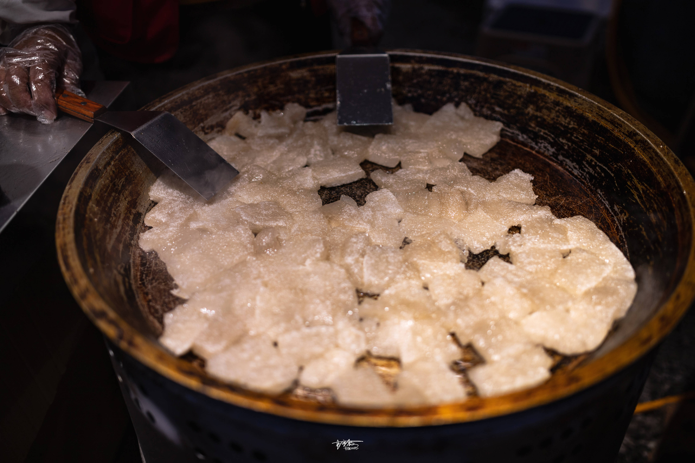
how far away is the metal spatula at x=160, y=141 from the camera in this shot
60 centimeters.
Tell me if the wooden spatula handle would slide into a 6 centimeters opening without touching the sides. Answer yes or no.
Yes.
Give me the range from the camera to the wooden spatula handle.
63 centimeters.
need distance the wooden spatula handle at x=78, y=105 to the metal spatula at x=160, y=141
12 centimeters.
